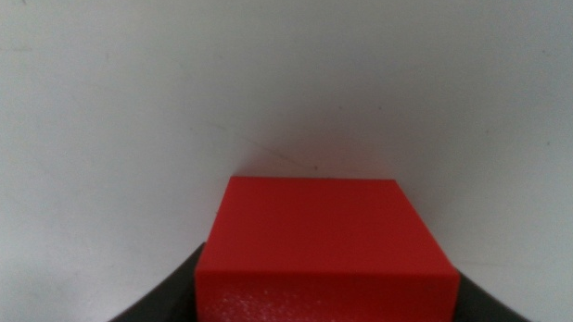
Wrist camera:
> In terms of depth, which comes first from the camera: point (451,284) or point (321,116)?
point (451,284)
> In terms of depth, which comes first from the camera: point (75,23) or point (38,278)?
point (75,23)
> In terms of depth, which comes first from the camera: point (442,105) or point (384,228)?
point (384,228)
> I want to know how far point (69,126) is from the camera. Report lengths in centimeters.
12.6 cm
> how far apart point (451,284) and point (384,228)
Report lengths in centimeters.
2.1 cm
